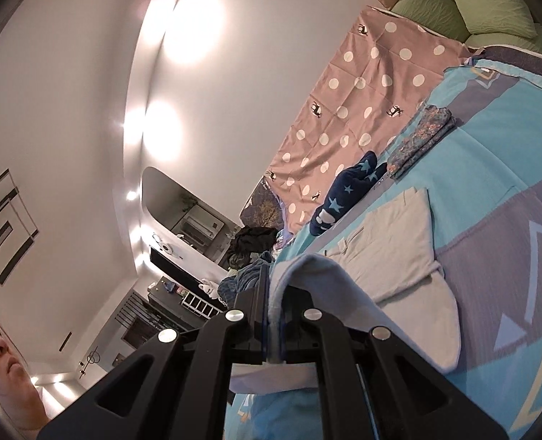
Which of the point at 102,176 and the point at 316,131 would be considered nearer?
the point at 316,131

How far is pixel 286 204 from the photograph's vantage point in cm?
154.2

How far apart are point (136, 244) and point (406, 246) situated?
442.5cm

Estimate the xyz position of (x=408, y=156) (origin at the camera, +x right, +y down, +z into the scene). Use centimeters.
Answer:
(30.0, -13.7, 40.0)

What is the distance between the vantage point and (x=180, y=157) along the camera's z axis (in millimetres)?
2054

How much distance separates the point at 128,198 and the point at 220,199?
156.3cm

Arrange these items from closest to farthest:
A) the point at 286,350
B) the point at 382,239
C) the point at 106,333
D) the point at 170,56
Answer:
the point at 286,350
the point at 382,239
the point at 170,56
the point at 106,333

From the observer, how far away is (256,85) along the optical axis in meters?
1.353

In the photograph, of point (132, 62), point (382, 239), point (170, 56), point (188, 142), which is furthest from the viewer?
point (188, 142)

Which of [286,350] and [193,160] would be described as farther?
[193,160]

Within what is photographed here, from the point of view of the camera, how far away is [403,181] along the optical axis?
0.409m

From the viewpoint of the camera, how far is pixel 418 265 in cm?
23.7

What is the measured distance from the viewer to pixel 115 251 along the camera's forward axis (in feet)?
11.146

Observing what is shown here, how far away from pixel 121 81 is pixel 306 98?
160.5 cm

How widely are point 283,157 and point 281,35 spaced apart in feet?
2.880

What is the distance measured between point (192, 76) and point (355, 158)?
1.478 meters

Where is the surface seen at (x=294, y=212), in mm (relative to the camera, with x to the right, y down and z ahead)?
(155, -47, 1441)

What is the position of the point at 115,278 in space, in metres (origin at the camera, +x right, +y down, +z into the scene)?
(-3.383, 1.278, 3.817)

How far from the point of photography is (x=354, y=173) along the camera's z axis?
2.010 ft

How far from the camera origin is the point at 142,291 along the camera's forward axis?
14.939 feet

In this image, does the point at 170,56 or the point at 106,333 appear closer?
the point at 170,56

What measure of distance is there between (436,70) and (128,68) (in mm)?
2117

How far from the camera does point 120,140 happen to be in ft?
5.912
